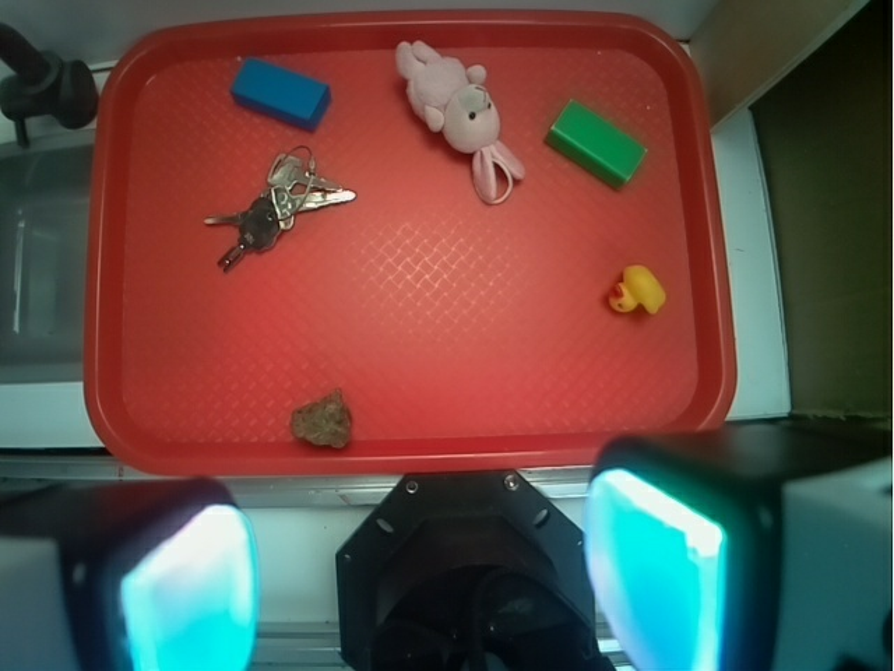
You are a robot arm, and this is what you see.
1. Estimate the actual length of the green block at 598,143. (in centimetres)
It's about 6.3 centimetres long.
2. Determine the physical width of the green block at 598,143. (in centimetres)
It measures about 3.7 centimetres.
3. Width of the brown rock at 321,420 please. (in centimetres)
Close to 3.7 centimetres.
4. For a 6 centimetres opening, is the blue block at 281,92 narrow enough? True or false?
true
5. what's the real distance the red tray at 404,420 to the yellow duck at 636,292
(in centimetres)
They're about 17.0 centimetres apart.
